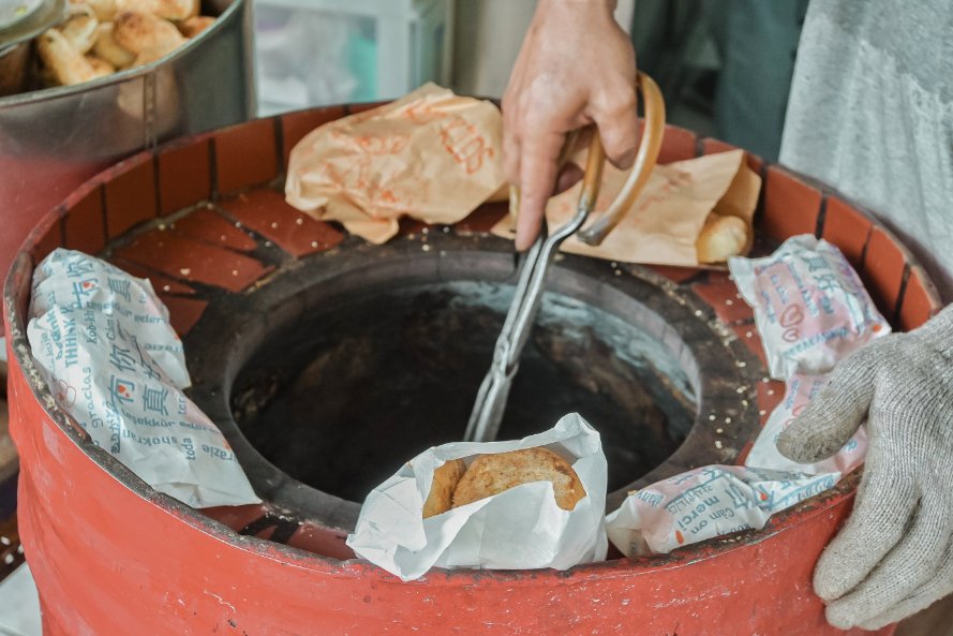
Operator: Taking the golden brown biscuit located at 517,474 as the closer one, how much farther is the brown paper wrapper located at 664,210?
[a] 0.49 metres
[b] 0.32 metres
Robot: b
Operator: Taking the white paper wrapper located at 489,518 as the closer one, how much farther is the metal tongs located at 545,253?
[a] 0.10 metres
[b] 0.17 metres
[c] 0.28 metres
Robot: c
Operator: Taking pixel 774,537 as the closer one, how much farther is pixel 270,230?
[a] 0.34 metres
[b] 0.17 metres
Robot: a
